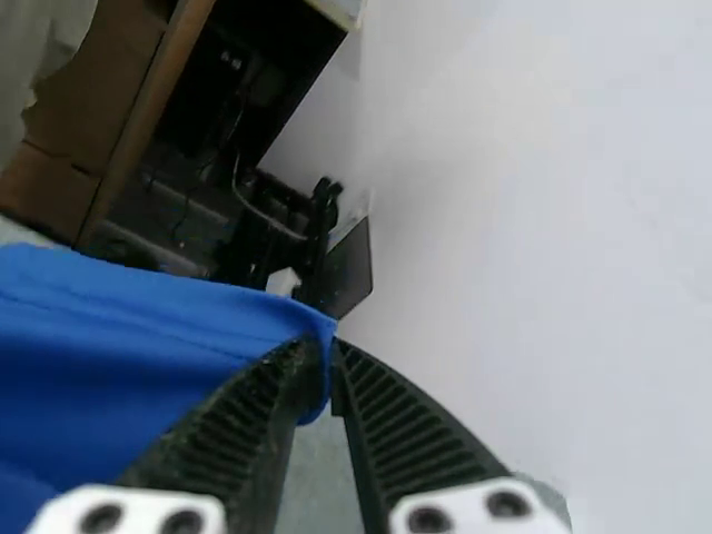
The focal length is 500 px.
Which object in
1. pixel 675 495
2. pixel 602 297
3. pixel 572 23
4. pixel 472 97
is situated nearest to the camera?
pixel 675 495

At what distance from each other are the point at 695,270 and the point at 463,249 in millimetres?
289

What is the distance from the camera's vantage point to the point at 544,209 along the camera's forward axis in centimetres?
59.3

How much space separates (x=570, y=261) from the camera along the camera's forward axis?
1.775 feet

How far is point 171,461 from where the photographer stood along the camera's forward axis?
3.32 inches

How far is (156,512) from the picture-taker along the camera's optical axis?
0.071 meters

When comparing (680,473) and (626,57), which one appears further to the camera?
(626,57)

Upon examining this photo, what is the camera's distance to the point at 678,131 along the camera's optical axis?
489mm

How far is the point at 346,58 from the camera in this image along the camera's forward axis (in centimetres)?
113.9

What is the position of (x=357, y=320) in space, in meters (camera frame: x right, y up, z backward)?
(0.013, -0.101, -0.847)

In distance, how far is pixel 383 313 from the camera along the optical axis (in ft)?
2.601

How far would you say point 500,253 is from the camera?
62.9 cm

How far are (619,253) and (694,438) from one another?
7.08 inches

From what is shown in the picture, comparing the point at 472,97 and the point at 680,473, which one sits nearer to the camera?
the point at 680,473

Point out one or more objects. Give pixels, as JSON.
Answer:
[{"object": "blue shirt", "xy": [111, 357]}]

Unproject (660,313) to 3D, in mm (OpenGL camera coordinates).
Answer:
(274, -46, -449)

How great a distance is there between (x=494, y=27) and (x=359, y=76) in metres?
0.360

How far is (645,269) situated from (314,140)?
85.1 cm
